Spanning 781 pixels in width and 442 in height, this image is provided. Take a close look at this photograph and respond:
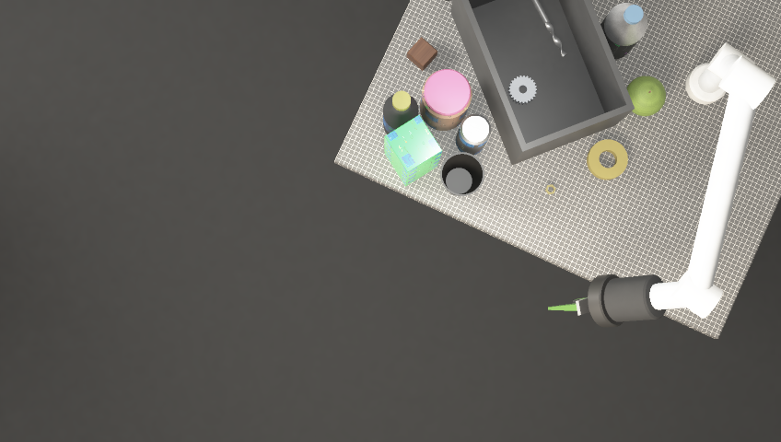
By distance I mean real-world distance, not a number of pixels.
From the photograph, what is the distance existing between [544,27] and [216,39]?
40.83 inches

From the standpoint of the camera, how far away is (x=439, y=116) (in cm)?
206.2

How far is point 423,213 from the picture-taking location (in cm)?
293.7

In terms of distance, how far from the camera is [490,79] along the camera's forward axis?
2.064 meters

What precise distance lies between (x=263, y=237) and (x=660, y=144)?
109.0cm

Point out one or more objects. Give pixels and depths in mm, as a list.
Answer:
- jar (445, 99): 2046 mm
- can (472, 133): 2060 mm

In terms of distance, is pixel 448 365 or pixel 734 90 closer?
pixel 734 90

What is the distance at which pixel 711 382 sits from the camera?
2.904 m

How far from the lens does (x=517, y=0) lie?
2.214 meters

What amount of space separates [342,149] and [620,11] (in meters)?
0.539

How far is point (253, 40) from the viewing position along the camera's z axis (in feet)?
9.749

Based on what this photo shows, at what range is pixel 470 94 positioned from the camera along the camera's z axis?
2.048m

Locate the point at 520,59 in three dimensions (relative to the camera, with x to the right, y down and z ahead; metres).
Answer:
(0.234, -0.290, 2.205)

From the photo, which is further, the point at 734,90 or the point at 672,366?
the point at 672,366

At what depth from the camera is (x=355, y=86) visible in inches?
116.65

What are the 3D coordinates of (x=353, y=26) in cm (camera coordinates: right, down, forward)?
(-9.0, -47.2, 297.6)

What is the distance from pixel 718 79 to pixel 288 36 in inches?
48.27

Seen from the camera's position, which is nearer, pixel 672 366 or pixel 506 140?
pixel 506 140
